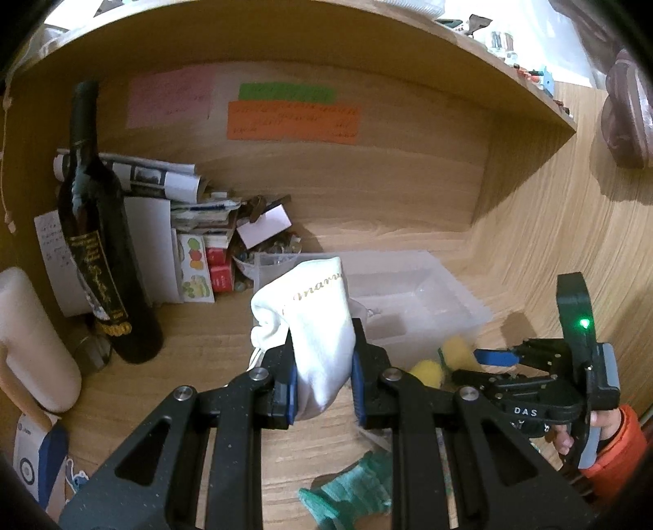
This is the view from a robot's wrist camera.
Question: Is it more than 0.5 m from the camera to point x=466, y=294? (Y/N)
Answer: N

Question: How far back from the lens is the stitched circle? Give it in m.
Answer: stitched circle not visible

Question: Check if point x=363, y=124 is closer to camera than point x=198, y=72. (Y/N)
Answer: N

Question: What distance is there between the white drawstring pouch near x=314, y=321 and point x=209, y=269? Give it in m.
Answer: 0.267

